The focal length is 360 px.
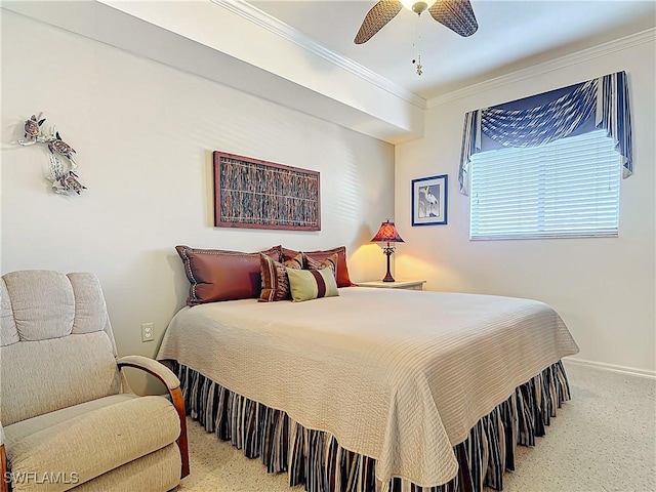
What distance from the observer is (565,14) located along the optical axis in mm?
2590

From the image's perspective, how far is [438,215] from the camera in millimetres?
4172

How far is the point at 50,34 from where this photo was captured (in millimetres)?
2068

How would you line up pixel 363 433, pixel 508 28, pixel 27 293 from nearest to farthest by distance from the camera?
pixel 363 433 → pixel 27 293 → pixel 508 28

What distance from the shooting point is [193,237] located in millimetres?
2699

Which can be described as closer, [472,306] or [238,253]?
[472,306]

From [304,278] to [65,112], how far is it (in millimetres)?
1775

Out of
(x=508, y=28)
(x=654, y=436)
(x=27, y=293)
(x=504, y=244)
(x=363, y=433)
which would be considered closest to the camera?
(x=363, y=433)

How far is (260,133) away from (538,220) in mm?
2741

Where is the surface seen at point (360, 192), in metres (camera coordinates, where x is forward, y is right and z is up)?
(4.12, 0.37, 0.61)

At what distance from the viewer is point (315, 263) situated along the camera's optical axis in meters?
2.88

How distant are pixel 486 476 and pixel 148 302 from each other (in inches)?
87.0

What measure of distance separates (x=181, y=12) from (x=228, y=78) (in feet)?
1.93

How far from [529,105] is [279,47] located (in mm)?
2412

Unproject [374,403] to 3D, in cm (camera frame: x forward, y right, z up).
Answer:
(128, 17, -56)

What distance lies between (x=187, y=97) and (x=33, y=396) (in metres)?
2.06

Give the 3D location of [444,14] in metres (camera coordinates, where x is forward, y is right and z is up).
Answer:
(2.05, 0.66, 1.32)

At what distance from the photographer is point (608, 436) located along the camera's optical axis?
2018 millimetres

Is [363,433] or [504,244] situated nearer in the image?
[363,433]

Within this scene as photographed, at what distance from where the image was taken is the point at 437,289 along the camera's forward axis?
420cm

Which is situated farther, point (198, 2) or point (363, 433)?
point (198, 2)

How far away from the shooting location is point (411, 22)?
2.66 m

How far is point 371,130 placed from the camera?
4.02 metres
